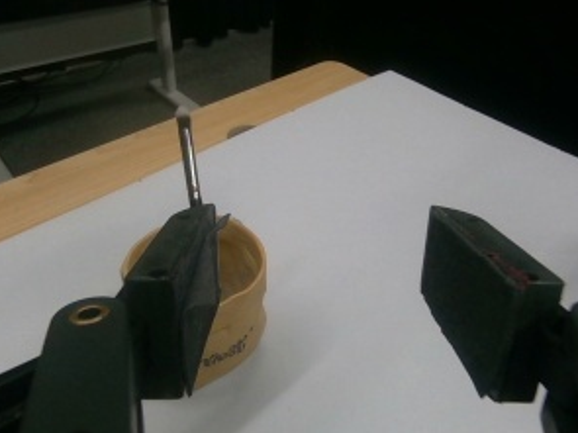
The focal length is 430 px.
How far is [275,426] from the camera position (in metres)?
0.24

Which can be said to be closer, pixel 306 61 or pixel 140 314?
pixel 140 314

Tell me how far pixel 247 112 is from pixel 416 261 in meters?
0.29

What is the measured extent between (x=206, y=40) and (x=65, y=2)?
0.91 m

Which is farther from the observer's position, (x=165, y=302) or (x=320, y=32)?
(x=320, y=32)

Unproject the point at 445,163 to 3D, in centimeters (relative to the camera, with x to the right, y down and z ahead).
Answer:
(16.6, -5.6, 45.3)

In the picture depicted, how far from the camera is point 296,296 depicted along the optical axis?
31.1 centimetres

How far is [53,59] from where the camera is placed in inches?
57.42

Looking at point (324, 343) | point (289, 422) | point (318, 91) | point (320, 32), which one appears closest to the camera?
point (289, 422)

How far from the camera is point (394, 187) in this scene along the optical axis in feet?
1.36

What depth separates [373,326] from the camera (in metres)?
0.30

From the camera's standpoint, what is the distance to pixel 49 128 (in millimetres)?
1565

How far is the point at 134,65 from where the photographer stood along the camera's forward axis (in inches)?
78.74

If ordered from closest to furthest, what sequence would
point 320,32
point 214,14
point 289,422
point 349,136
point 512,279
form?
1. point 512,279
2. point 289,422
3. point 349,136
4. point 320,32
5. point 214,14

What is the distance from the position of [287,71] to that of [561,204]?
1176mm

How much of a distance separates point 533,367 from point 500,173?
425mm

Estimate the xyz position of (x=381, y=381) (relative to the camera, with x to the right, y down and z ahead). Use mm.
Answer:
(59, 105, 271)

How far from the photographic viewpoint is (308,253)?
34.3 centimetres

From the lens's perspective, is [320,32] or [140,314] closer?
[140,314]

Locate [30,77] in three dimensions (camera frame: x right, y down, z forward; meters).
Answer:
(-1.112, -0.598, 1.784)

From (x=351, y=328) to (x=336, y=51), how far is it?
0.97 meters

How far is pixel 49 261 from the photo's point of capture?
0.31 m
